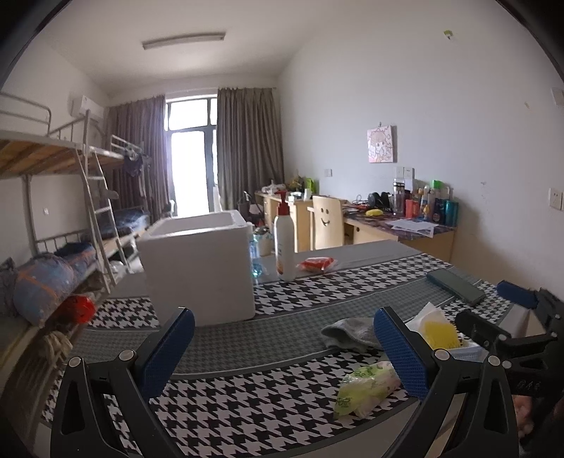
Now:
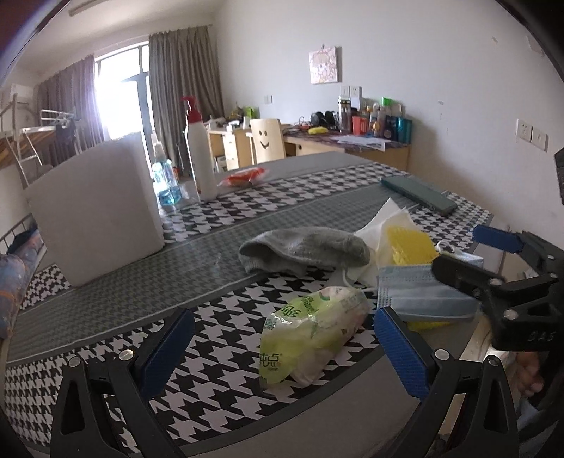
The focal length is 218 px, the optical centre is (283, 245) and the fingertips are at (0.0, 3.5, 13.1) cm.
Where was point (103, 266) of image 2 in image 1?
[199, 320]
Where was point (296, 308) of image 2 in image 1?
[362, 372]
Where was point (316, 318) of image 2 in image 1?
[375, 378]
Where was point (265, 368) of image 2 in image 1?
[340, 406]
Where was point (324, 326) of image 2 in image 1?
[378, 383]
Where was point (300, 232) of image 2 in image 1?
[365, 322]
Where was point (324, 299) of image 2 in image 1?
[379, 368]
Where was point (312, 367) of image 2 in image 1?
[368, 407]
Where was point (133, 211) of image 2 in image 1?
[238, 284]
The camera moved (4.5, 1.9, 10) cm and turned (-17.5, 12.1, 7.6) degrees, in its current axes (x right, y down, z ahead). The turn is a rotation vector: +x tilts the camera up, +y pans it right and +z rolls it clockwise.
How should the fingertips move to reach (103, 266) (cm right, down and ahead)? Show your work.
Match in image 1: (199, 320)
Lens distortion: too large to triangulate
Depth: about 21.2 cm
Right of the camera: about -23.7 cm
Down from the camera: about 2.7 cm
From the fingertips = (right, down, depth) - fingertips = (-23.7, 2.7, 21.2) - (0.0, 3.5, 13.1) = (-23.7, -0.8, 8.1) cm
Between the fingers? no
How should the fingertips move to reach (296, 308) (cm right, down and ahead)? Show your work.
Match in image 1: (362, 372)
Lens distortion: too large to triangulate
Depth: about 14.5 cm
Right of the camera = (x - centre x) * depth / focal length = (296 - 283) * 14.5 / 218 = 0.9 cm
Down from the camera = (y - centre y) * depth / focal length = (308 - 245) * 14.5 / 218 = 4.2 cm
From the fingertips = (right, down, depth) - fingertips = (0.9, 4.2, 14.5) - (0.0, 3.5, 13.1) = (0.9, 0.7, 1.4) cm
Between the fingers? maybe
